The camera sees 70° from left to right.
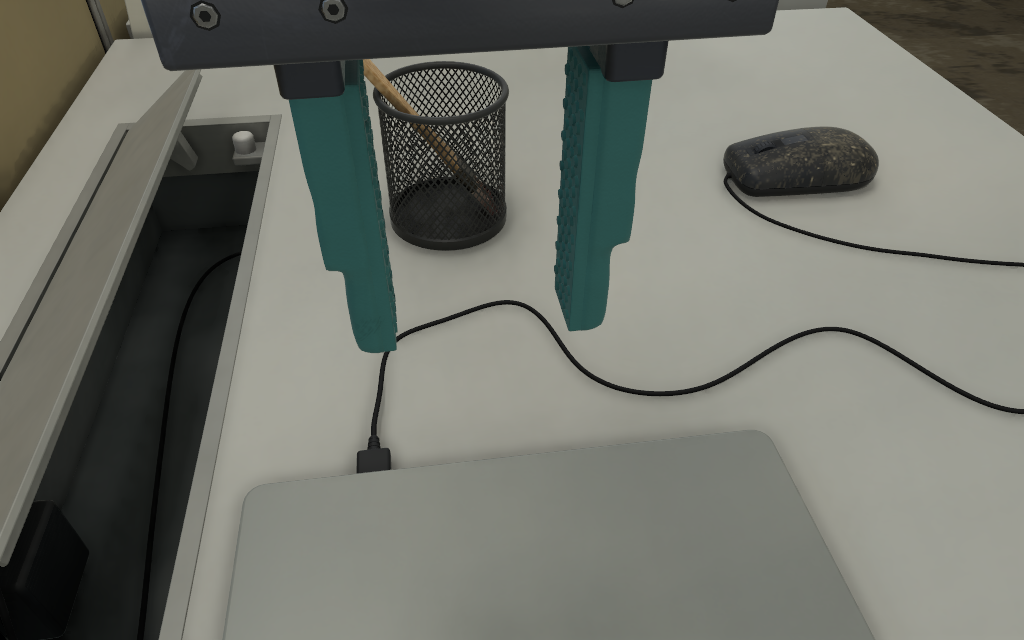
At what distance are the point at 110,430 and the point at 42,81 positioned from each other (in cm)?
31.4

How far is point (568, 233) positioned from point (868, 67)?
0.66 m

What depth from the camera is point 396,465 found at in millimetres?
352

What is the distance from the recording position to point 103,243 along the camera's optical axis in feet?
1.34

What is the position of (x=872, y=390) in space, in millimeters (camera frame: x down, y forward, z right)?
(38, 392, 194)

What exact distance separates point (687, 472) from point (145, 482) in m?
0.37

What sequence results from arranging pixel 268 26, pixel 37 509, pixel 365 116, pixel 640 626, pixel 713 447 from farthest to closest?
1. pixel 37 509
2. pixel 713 447
3. pixel 640 626
4. pixel 365 116
5. pixel 268 26

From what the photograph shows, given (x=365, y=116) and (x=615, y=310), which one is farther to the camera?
(x=615, y=310)

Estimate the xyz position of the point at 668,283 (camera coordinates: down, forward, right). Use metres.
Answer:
(-0.023, 0.458, 0.099)

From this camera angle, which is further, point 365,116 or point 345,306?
point 345,306

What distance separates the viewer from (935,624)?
0.973ft

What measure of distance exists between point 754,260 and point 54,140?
549mm

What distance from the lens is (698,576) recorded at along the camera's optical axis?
0.955 feet

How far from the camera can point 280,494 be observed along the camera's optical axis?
318 millimetres

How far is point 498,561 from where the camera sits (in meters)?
0.29

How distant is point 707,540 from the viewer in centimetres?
30.3

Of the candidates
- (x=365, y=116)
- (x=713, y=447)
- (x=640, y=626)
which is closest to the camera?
(x=365, y=116)

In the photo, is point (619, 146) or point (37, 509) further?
point (37, 509)

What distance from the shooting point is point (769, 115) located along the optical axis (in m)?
0.63

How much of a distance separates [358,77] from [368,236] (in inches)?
1.44

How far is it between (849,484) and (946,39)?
2997 millimetres

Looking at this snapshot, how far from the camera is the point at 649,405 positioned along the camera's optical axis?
0.38 metres

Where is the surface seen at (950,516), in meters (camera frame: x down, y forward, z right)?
(0.090, 0.334, 0.201)
